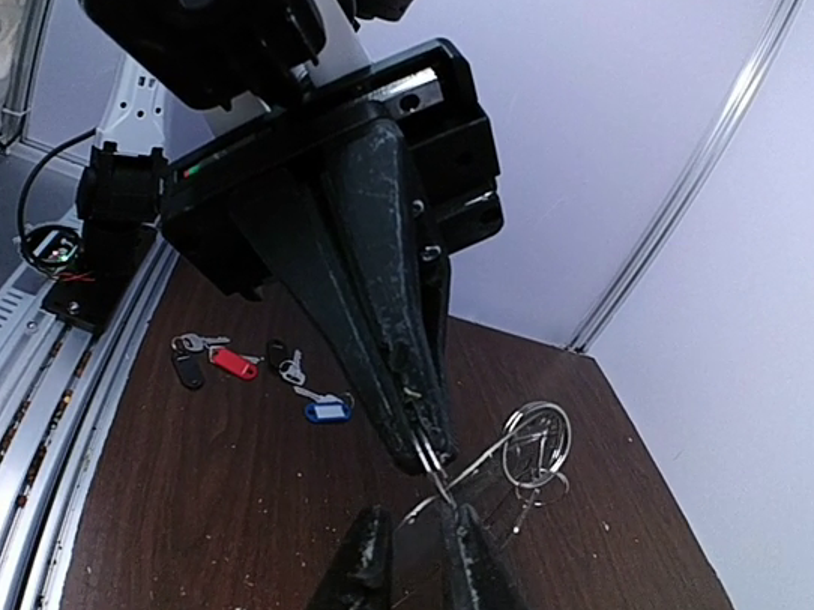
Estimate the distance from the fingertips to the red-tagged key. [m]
roughly 0.423 m

